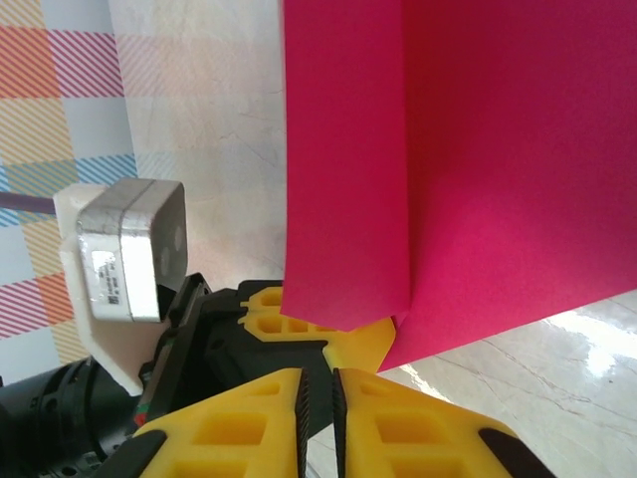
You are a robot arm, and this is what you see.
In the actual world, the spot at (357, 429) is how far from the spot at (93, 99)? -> The real-world distance between the spot at (357, 429) and the spot at (93, 99) is approximately 25.8 in.
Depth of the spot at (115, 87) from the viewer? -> The range from the camera to the spot at (115, 87) is 23.0 in.
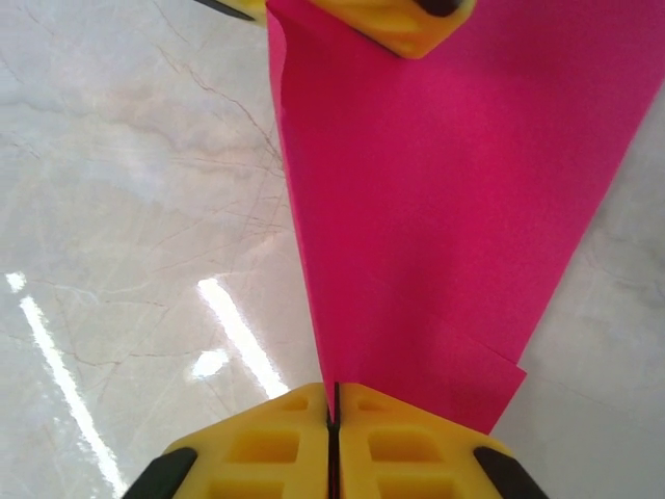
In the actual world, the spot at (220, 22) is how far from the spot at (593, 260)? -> The real-world distance between the spot at (220, 22) and the spot at (593, 260) is approximately 4.8 in.
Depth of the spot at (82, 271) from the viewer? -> The range from the camera to the spot at (82, 271) is 4.9 in.
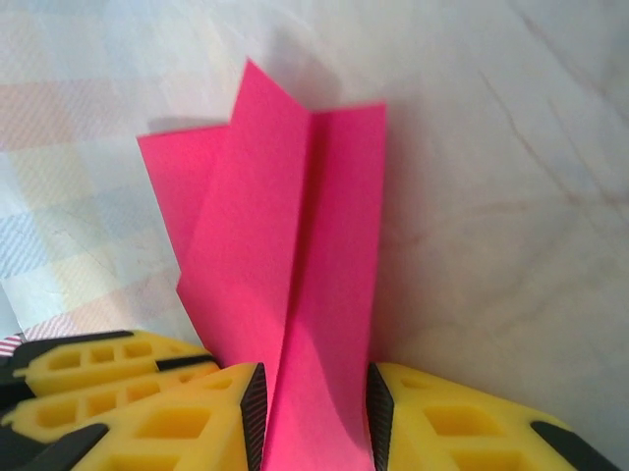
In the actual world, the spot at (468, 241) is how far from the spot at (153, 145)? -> The real-world distance between the spot at (468, 241) and the spot at (153, 145) is approximately 4.0 in.
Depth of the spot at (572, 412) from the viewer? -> The range from the camera to the spot at (572, 412) is 2.6 in.
